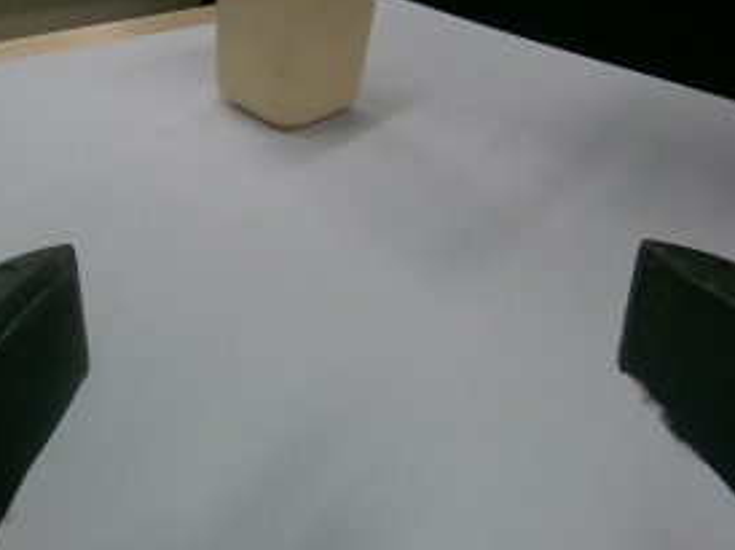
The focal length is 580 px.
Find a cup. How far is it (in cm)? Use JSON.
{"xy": [296, 28], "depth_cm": 34.4}
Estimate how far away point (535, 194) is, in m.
0.354
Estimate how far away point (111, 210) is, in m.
0.296
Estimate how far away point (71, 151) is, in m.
0.339
